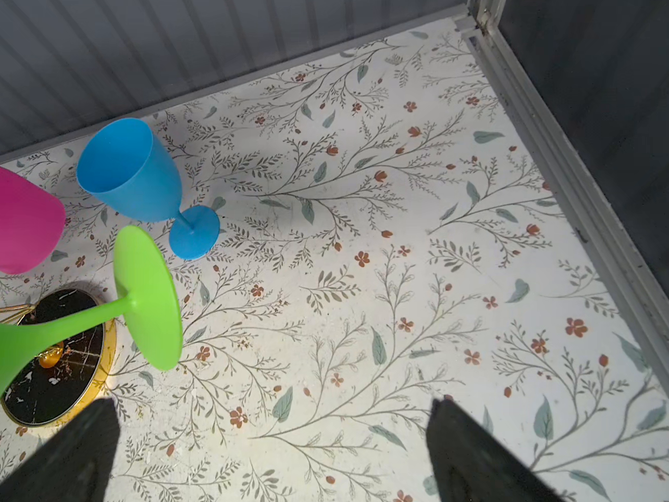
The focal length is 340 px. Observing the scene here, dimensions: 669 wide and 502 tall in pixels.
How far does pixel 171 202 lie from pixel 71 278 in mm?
243

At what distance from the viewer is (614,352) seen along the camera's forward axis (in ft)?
1.164

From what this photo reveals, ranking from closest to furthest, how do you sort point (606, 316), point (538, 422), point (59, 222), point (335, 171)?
point (59, 222) < point (538, 422) < point (606, 316) < point (335, 171)

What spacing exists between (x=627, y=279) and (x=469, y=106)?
0.770 feet

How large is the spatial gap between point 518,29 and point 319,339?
1.611ft

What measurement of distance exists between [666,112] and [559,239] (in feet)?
0.422

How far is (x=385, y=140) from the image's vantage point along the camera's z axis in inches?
18.05

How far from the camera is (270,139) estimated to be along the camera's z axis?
1.581ft

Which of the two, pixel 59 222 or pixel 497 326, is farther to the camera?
pixel 497 326

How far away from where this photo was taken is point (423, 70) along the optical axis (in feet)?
1.616

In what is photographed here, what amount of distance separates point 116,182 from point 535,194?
17.79 inches

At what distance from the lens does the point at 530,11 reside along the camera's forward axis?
0.482 meters

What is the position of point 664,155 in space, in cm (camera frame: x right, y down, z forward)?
(29.4, -8.4, 36.8)

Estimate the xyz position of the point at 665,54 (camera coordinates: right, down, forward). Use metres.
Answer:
(0.276, -0.159, 0.338)

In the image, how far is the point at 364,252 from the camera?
0.409 metres

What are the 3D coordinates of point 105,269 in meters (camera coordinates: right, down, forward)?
(-0.322, 0.025, 0.436)

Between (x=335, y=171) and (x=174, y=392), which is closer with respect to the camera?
(x=174, y=392)

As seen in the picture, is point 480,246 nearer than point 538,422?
No

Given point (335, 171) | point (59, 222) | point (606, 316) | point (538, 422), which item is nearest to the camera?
point (59, 222)

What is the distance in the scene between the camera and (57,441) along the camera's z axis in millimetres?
70

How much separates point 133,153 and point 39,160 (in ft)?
1.232

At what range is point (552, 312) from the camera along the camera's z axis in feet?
1.212

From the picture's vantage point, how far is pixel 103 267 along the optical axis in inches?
17.21
